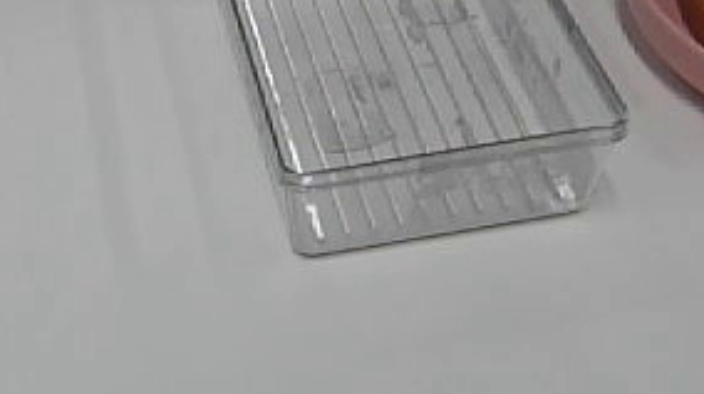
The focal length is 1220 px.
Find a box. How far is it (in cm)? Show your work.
Pixel: (430, 90)
Endpoints: (249, 87), (567, 11)
Size in the image = sqrt((567 - 249)^2 + (87 - 11)^2) = 327 px
Actual size ≈ 13.4 cm
Depth = focal length * actual size / size in the image = 1220 * 13.4 / 327 = 50.0 cm
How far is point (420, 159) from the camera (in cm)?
44.5
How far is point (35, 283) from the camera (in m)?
0.468
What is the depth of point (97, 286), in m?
0.468
